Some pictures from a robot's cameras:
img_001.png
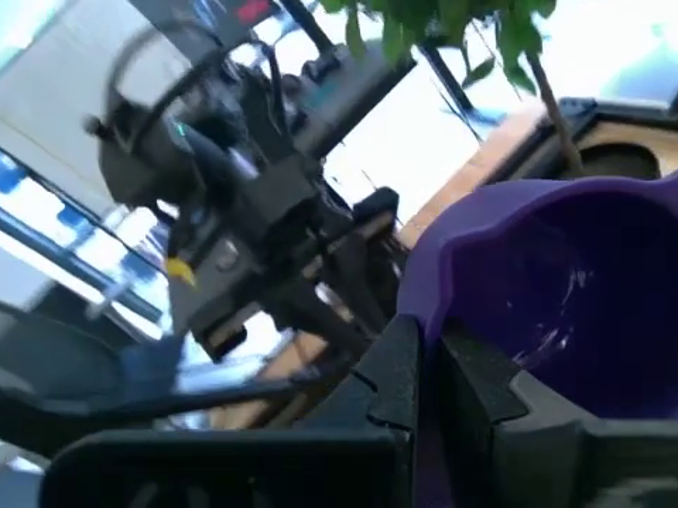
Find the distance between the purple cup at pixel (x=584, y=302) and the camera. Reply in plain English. The purple cup at pixel (x=584, y=302) is at a depth of 13.5 cm.
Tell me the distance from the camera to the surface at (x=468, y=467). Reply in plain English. The surface at (x=468, y=467) lies at roughly 6.8 cm from the camera.
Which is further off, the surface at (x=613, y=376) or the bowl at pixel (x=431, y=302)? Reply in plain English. Between the surface at (x=613, y=376) and the bowl at pixel (x=431, y=302), the more distant from the lens is the surface at (x=613, y=376).
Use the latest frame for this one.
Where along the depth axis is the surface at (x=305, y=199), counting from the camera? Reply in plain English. The distance between the lens and the surface at (x=305, y=199) is 30.1 cm.
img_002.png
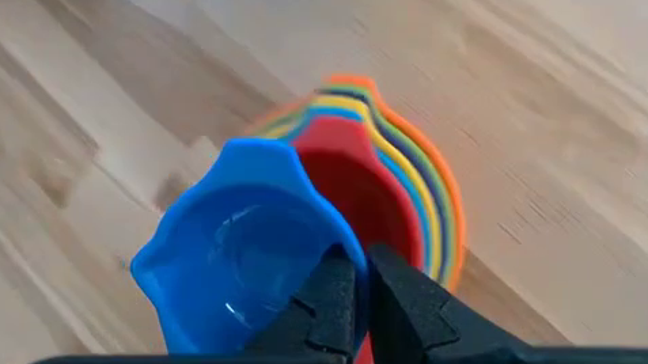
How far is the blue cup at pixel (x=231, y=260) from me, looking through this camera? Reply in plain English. The blue cup at pixel (x=231, y=260) sits 11.9 cm from the camera.
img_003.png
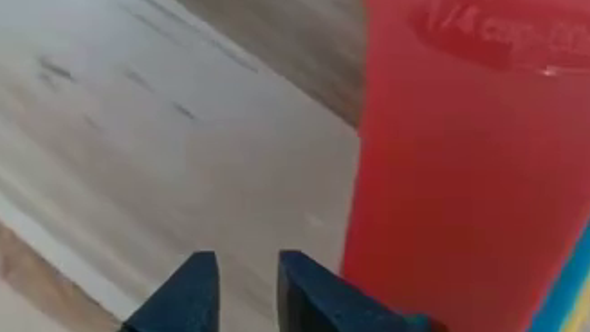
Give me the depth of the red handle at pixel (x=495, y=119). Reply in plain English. The red handle at pixel (x=495, y=119) has a depth from the camera of 8.9 cm.
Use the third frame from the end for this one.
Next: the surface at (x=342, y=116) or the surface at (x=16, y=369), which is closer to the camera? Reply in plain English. Checking the surface at (x=342, y=116) against the surface at (x=16, y=369), the one with less depth is the surface at (x=342, y=116).
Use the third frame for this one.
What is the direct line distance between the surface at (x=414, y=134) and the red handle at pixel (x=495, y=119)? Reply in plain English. A string stretched from the surface at (x=414, y=134) to the red handle at pixel (x=495, y=119) would measure 1.1 cm.
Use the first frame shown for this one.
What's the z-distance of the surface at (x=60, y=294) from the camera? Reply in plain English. The camera is separated from the surface at (x=60, y=294) by 314.6 cm.
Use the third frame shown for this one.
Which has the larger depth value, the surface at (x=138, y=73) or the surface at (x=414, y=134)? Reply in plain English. Looking at the surface at (x=138, y=73) and the surface at (x=414, y=134), the one further back is the surface at (x=138, y=73).
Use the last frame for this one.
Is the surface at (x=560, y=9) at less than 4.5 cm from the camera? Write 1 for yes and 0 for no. 0
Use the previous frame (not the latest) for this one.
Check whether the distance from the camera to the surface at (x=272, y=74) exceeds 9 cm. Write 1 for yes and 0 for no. 1
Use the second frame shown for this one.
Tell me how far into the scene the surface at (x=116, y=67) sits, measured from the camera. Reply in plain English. In camera coordinates, the surface at (x=116, y=67) has a depth of 22.4 cm.
